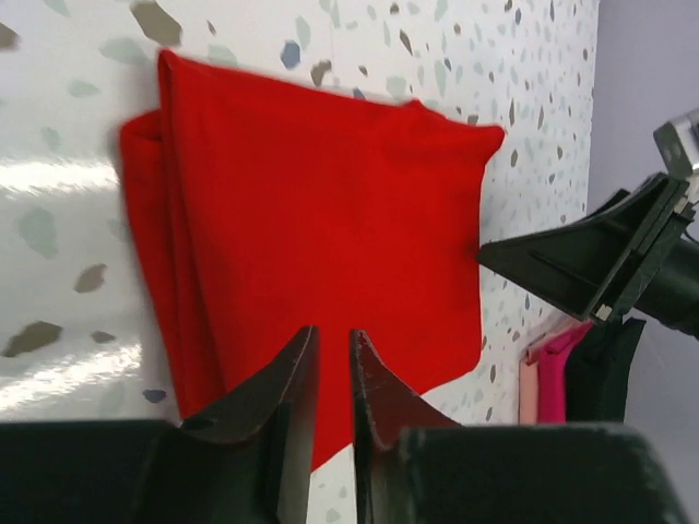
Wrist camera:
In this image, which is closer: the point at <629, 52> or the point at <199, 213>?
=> The point at <199, 213>
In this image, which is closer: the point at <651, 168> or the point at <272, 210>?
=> The point at <272, 210>
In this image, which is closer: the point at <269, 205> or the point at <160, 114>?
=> The point at <160, 114>
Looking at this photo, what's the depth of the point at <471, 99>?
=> 366 mm
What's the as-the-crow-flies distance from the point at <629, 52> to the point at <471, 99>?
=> 403 mm
